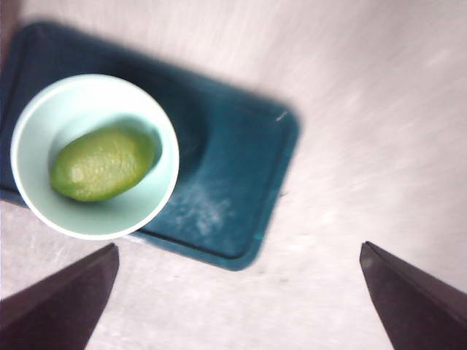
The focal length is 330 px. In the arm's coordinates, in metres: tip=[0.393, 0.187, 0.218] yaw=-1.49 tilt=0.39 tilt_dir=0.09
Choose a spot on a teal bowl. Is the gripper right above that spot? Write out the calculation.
Teal bowl: at (80, 103)
Where the gripper would land: (240, 208)
Error right in the picture ≈ -0.124 m
Error up in the picture ≈ 0.084 m
Picture right, in the arm's axes = (cos(yaw), sin(yaw)) = (cos(-1.49), sin(-1.49)) = (0.081, -0.997)
Picture up, in the arm's axes = (-sin(yaw), cos(yaw)) = (0.997, 0.081)
Move = error right × picture right + error up × picture up = -0.124 × (0.081, -0.997) + 0.084 × (0.997, 0.081) = (0.074, 0.130) m
Goal = tip + move = (0.393, 0.187) + (0.074, 0.130) = (0.467, 0.317) m
Distance to move = √(0.074² + 0.130²) = 0.150 m
Lined up (within 0.02 m)? 0.150 ≥ 0.02, so no
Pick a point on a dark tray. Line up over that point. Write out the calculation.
Dark tray: at (237, 136)
Where the gripper would land: (240, 208)
Error right in the picture ≈ -0.003 m
Error up in the picture ≈ 0.067 m
Picture right, in the arm's axes = (cos(yaw), sin(yaw)) = (cos(-1.49), sin(-1.49)) = (0.081, -0.997)
Picture up, in the arm's axes = (-sin(yaw), cos(yaw)) = (0.997, 0.081)
Move = error right × picture right + error up × picture up = -0.003 × (0.081, -0.997) + 0.067 × (0.997, 0.081) = (0.067, 0.008) m
Goal = tip + move = (0.393, 0.187) + (0.067, 0.008) = (0.460, 0.195) m
Distance to move = √(0.067² + 0.008²) = 0.067 m
Lined up to begin with (within 0.02 m)? 0.067 ≥ 0.02, so no
